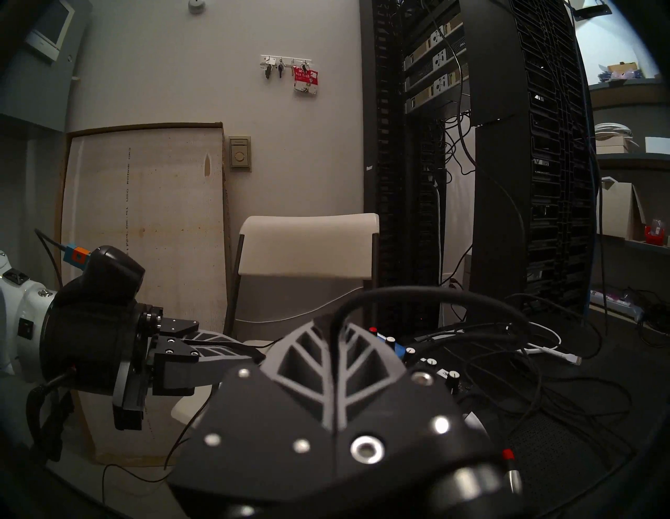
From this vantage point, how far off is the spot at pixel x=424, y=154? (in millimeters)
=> 1078
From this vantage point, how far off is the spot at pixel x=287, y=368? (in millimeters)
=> 84
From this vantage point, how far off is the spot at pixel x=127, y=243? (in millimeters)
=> 797
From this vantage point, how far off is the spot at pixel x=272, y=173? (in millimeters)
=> 1053
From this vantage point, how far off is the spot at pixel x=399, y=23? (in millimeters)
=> 917
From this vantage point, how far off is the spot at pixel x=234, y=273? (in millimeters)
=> 841
